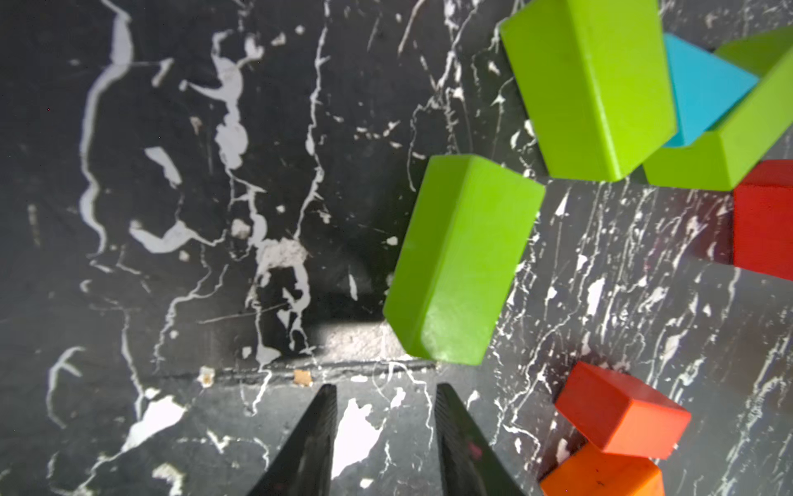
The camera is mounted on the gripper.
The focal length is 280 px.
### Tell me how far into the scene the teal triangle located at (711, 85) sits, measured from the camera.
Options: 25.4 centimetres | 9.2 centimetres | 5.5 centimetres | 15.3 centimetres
9.2 centimetres

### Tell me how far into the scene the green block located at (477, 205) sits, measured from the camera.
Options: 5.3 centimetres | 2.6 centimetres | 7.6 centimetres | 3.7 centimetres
7.6 centimetres

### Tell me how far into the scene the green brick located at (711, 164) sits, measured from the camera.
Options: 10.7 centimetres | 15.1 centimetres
10.7 centimetres

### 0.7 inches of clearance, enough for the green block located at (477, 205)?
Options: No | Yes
No

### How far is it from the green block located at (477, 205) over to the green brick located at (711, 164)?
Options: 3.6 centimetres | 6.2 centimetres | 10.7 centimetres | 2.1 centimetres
10.7 centimetres

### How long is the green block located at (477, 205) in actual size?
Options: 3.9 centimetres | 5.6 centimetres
5.6 centimetres

